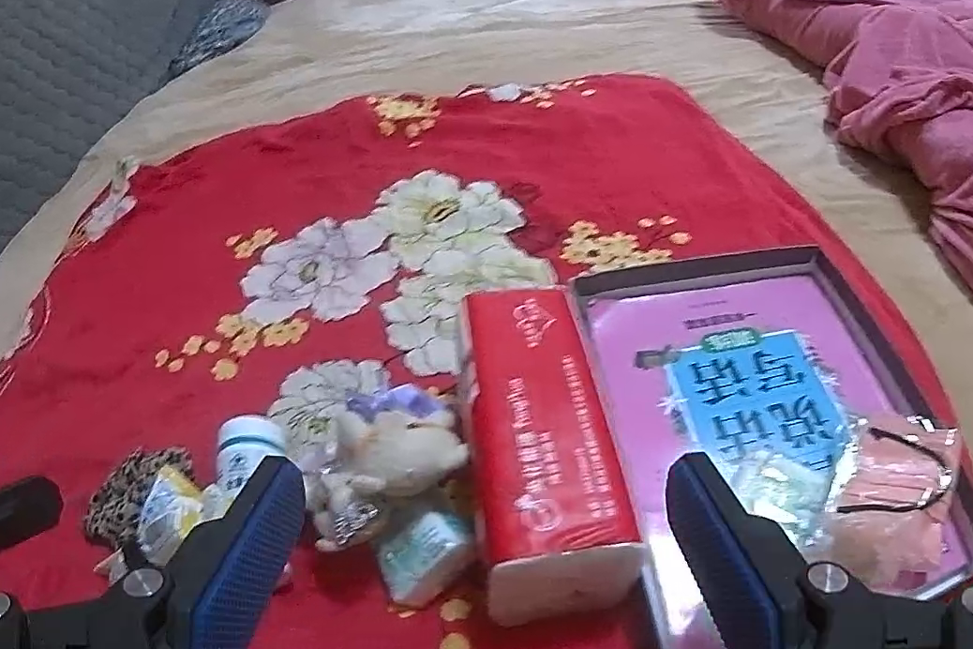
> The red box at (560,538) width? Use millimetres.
Just about 69 millimetres.
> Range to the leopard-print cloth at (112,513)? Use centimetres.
That's 32.3 centimetres.
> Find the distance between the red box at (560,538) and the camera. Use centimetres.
Maybe 23.6 centimetres.
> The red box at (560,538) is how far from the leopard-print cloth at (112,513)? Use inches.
Best guess: 12.3 inches.
